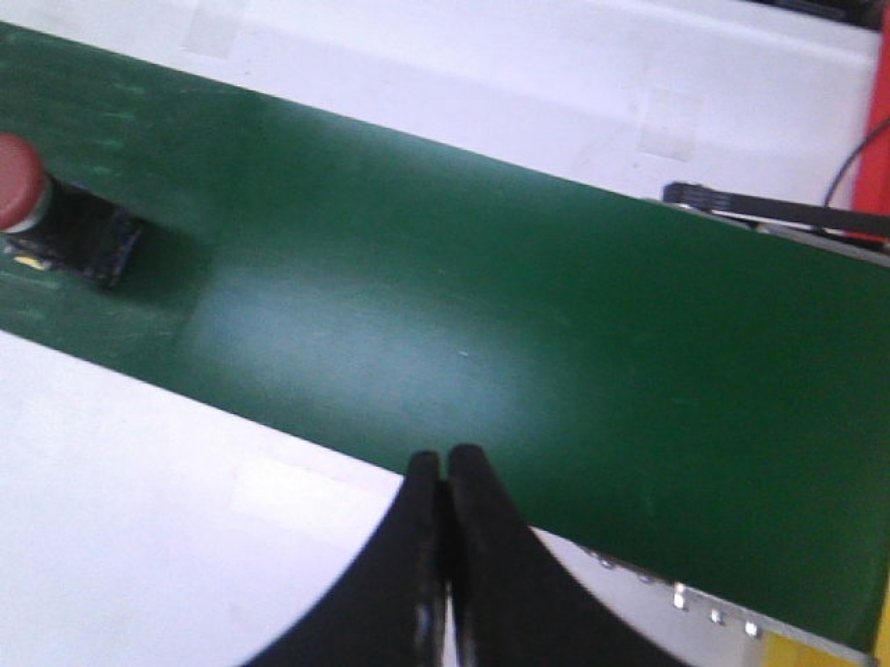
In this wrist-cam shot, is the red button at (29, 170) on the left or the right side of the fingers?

left

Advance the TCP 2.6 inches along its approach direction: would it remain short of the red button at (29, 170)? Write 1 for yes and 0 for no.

1

